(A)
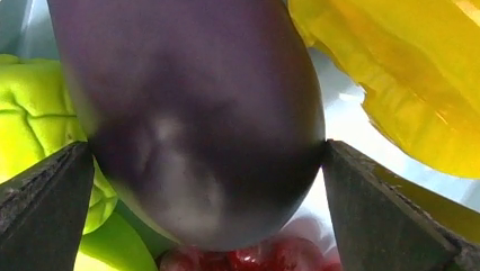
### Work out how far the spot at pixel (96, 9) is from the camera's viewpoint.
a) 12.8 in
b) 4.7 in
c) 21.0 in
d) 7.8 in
b)

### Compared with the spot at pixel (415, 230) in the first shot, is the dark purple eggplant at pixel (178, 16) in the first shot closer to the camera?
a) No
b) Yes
a)

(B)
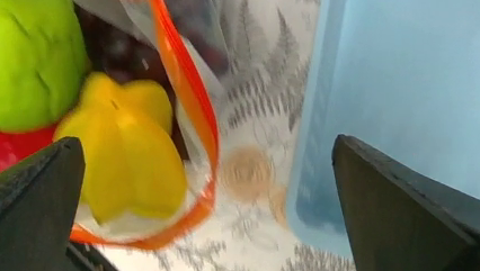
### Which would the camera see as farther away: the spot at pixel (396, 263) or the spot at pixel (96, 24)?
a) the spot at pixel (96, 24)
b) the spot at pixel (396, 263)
a)

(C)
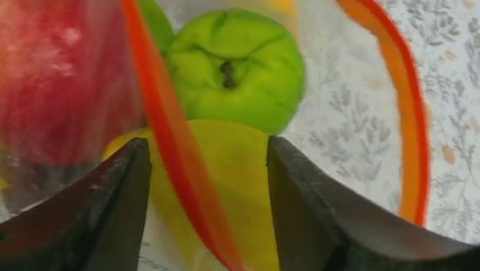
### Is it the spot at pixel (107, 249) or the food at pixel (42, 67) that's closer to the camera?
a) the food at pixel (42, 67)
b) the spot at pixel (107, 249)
b)

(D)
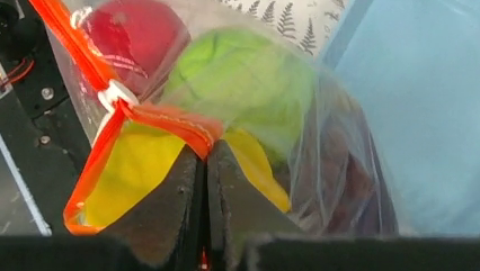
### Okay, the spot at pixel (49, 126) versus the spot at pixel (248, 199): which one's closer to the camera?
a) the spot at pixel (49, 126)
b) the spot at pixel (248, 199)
b)

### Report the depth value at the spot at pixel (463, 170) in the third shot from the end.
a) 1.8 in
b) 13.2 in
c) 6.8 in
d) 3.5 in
b)

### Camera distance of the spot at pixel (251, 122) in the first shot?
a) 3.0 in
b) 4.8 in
b)

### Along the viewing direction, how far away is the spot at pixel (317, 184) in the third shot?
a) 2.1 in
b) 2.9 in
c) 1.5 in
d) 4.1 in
d)

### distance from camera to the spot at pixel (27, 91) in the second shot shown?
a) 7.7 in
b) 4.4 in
a)

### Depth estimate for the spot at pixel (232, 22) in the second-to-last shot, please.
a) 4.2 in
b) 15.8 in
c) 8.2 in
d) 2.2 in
c)

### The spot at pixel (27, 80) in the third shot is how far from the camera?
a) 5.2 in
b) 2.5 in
a)

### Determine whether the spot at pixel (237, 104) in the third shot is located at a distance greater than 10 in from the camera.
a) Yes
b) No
b)

